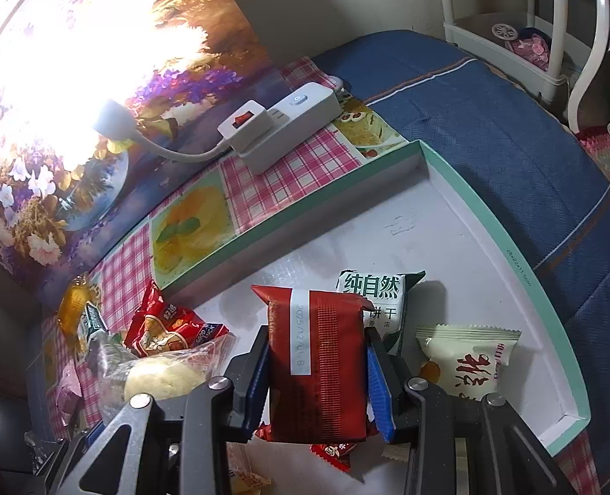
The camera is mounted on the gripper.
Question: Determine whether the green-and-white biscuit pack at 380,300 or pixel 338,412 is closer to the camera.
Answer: pixel 338,412

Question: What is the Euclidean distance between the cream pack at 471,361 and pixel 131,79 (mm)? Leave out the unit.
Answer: 381

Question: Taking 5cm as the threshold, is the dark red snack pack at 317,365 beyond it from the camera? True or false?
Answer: true

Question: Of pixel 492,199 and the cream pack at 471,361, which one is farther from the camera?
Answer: pixel 492,199

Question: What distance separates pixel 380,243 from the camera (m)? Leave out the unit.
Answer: 0.185

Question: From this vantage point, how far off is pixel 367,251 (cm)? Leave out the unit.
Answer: 18.6

